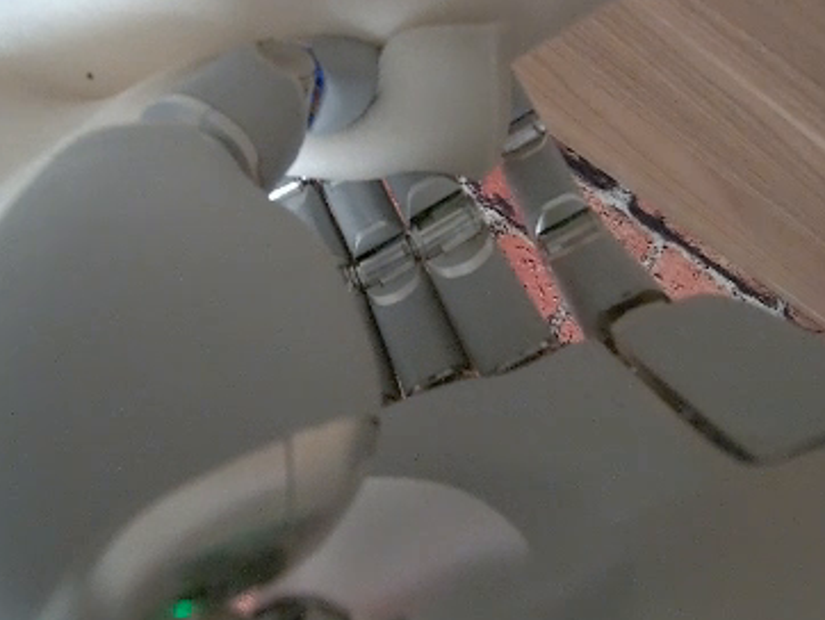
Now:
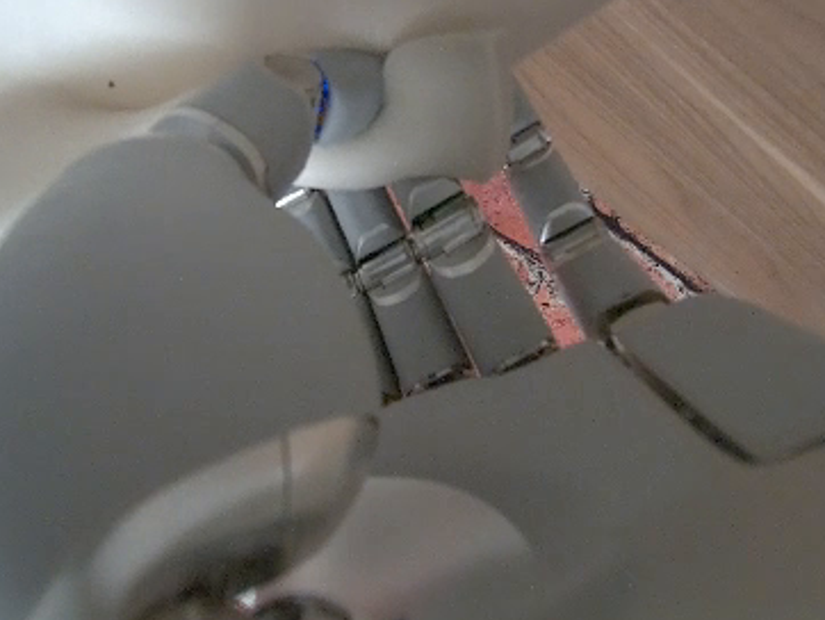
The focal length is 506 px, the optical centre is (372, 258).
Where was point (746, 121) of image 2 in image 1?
[796, 116]
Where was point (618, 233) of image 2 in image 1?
[664, 234]
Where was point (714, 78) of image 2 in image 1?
[757, 72]
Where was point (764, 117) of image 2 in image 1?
[817, 111]
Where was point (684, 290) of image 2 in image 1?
[740, 294]
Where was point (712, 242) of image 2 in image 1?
[768, 244]
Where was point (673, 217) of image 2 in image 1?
[723, 217]
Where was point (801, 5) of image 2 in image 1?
out of view
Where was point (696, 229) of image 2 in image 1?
[749, 229]
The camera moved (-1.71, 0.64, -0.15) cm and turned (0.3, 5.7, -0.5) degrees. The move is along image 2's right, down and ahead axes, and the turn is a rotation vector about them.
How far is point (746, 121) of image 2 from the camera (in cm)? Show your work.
Same point in image 1: (796, 116)
Lens distortion: small, but non-square pixels can throw off triangulation
Estimated depth: about 29.1 cm
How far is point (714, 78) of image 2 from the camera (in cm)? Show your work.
Same point in image 1: (757, 72)
Lens distortion: small, but non-square pixels can throw off triangulation
Estimated depth: about 27.8 cm
